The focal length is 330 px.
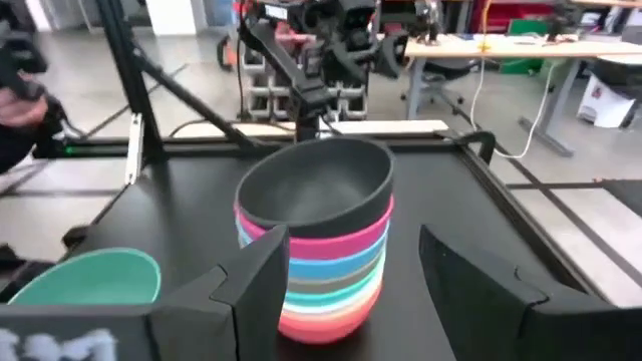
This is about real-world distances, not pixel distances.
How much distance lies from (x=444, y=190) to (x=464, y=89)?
11.025 ft

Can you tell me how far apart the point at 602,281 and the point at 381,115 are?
190.9cm

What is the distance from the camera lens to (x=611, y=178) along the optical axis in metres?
2.153

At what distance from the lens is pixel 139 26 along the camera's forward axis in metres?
5.113

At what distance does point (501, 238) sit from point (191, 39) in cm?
548.9

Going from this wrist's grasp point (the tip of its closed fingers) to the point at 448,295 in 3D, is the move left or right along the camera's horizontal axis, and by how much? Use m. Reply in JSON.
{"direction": "right", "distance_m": 0.023}

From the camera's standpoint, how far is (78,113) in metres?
2.692

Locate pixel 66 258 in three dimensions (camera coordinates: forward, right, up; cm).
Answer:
(47.5, -37.4, -11.1)

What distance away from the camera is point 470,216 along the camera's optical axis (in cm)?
56.1

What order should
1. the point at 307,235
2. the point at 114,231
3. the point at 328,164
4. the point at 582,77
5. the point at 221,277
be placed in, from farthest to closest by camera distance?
the point at 582,77 > the point at 114,231 > the point at 328,164 > the point at 307,235 > the point at 221,277

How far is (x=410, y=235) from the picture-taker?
0.522 metres

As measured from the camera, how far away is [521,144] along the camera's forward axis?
8.335 ft

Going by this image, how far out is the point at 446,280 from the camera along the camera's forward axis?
0.087m

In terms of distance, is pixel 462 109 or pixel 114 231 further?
pixel 462 109

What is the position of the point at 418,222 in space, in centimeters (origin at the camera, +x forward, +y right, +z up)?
(54.8, 16.3, -6.7)

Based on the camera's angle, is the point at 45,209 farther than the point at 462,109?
No

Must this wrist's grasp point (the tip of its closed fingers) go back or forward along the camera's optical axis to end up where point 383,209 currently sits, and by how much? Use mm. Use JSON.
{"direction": "forward", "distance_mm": 161}

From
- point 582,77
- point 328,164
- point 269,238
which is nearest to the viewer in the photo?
point 269,238

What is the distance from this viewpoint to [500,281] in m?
0.067

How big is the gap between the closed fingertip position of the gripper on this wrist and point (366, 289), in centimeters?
21.8

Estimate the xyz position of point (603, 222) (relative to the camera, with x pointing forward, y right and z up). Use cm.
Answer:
(179.3, 156.2, -22.0)

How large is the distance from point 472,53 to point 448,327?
2.283m

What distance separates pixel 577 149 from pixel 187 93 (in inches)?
113.26

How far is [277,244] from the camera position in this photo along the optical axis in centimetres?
8.7

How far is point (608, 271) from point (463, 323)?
1.970 metres

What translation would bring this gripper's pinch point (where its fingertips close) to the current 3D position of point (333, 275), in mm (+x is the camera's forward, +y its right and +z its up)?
(163, 0, -59)

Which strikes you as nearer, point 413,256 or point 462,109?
point 413,256
